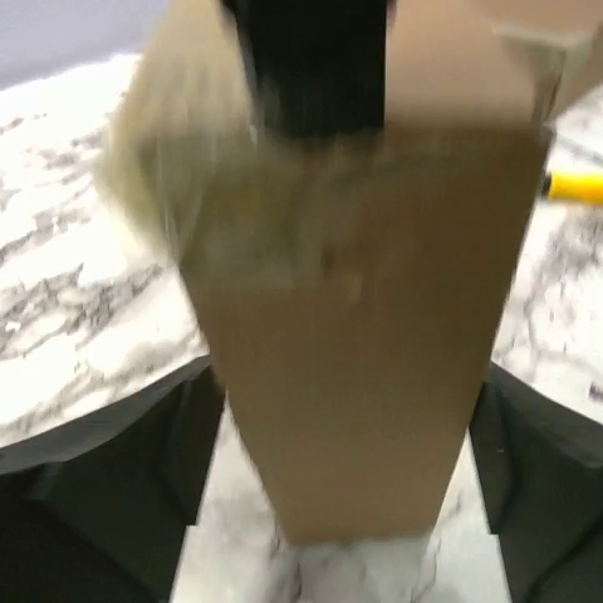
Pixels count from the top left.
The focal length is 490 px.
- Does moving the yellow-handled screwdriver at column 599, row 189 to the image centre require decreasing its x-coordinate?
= yes
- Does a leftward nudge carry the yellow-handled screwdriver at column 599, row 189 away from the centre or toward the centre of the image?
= toward the centre
